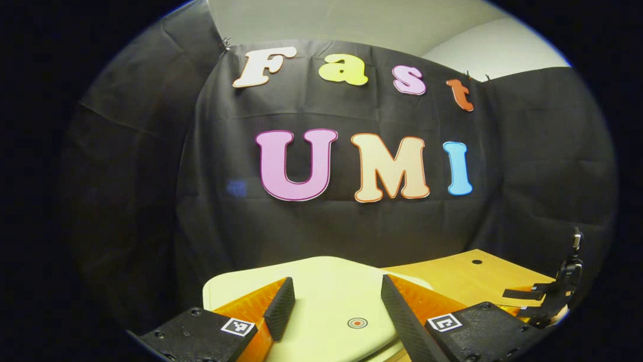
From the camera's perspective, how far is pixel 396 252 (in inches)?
26.35

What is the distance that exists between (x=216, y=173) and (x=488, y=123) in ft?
4.760

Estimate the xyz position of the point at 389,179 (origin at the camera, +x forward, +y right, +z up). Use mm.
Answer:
(683, 255, 8)

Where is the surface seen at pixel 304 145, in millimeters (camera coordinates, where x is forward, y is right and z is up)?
(673, -62, 146)

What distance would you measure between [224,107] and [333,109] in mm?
466

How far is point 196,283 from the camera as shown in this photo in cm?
60.9

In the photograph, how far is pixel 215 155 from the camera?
2.187 ft

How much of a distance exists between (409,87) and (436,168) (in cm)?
46.9

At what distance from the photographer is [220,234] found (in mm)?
640

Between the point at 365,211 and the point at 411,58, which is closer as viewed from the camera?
the point at 365,211

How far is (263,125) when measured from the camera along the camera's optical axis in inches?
26.54

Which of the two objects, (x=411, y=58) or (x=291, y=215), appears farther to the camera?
(x=411, y=58)

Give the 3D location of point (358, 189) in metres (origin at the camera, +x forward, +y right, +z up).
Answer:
(0.672, 0.133, -0.033)

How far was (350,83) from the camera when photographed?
2.386ft

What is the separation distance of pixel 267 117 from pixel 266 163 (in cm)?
21.0

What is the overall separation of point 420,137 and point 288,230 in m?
0.690

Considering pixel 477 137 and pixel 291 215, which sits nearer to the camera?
pixel 291 215

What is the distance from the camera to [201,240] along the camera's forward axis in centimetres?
63.1

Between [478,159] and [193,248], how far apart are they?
1.437m

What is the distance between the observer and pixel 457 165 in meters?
0.718

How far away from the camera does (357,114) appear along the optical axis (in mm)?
707
